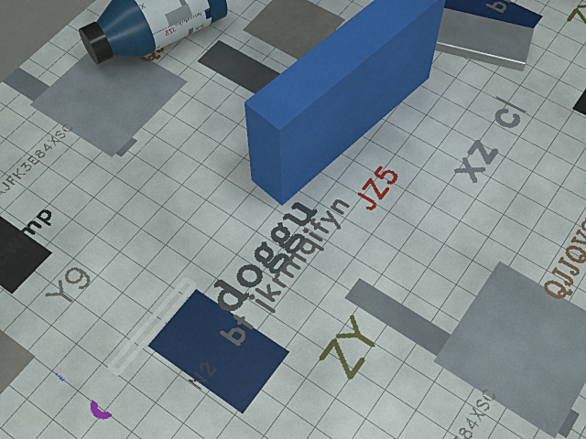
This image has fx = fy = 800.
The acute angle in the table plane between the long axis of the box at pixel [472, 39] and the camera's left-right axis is 18°.
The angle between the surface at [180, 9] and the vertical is 36°.
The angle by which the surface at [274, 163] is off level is 90°.
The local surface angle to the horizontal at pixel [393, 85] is 90°.
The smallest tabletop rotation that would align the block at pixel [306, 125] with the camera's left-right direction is 46°.
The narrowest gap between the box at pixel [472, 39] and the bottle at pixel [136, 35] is 16 centimetres.
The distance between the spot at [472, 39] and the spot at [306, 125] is 20 centimetres.
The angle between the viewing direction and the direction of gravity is 30°.
